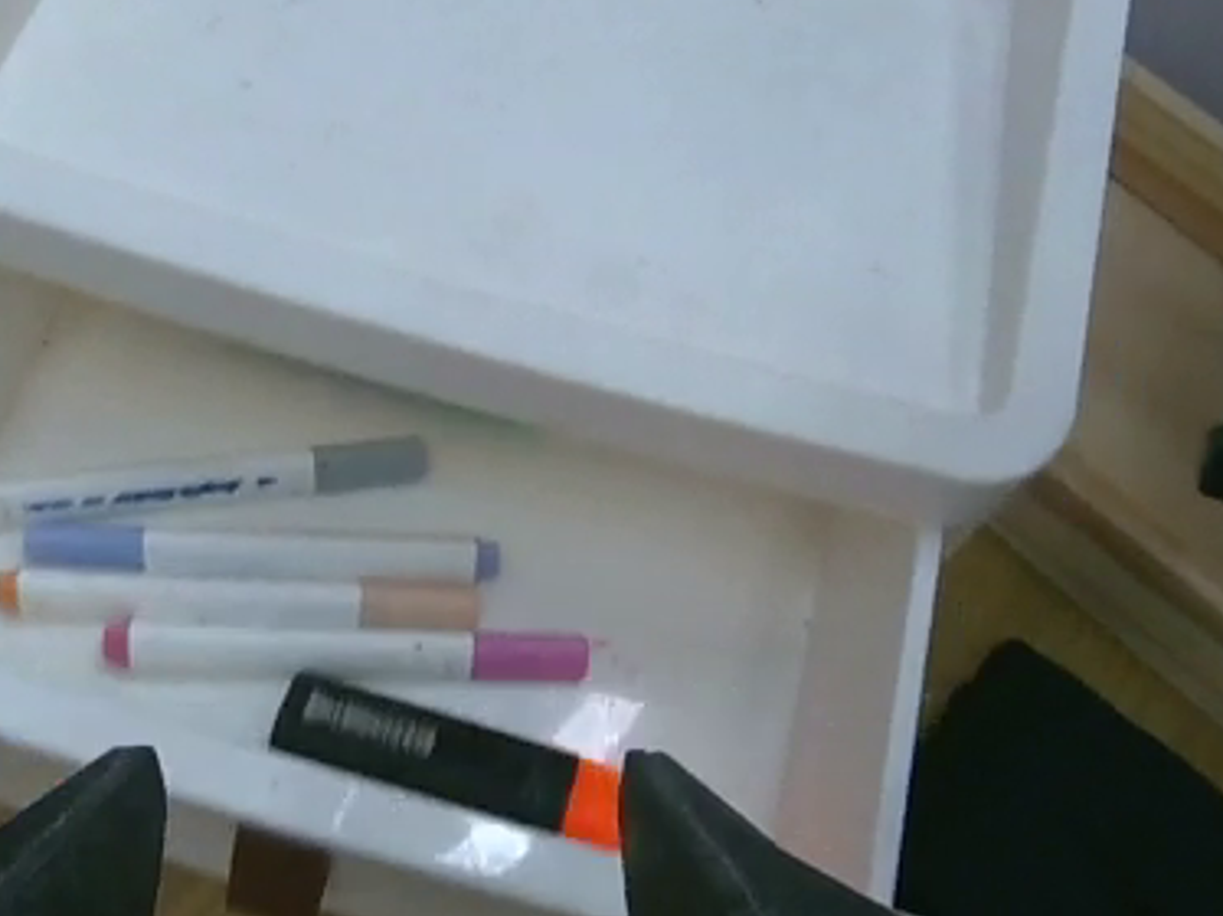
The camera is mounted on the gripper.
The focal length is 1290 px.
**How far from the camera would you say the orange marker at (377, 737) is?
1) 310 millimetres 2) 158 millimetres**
1)

